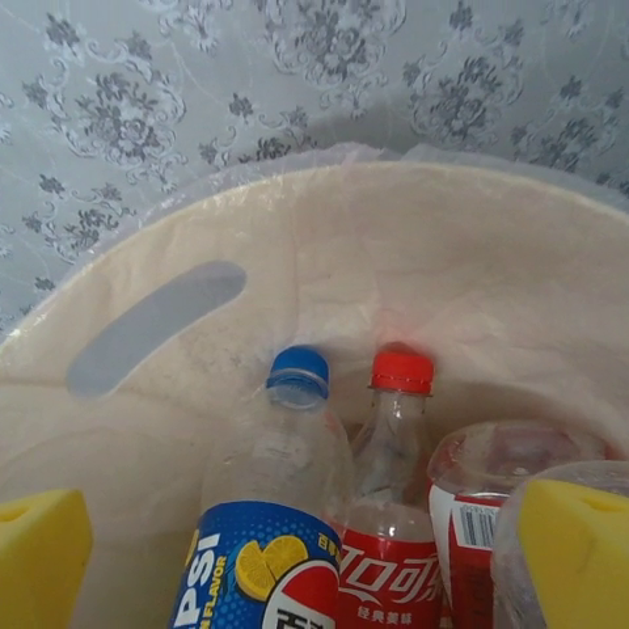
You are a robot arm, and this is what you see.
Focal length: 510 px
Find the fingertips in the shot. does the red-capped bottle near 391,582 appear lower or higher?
Lower.
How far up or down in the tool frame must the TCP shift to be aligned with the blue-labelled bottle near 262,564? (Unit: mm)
73 mm down.
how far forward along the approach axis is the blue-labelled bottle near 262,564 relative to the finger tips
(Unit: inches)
1.8 in.
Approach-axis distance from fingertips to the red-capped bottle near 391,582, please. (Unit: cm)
8.0 cm.
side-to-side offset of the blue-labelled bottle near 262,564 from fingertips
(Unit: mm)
12 mm left.
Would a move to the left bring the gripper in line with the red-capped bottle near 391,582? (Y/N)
N.
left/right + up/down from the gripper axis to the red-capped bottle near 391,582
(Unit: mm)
40 mm right, then 126 mm down.
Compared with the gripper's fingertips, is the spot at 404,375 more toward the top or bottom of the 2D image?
Top.
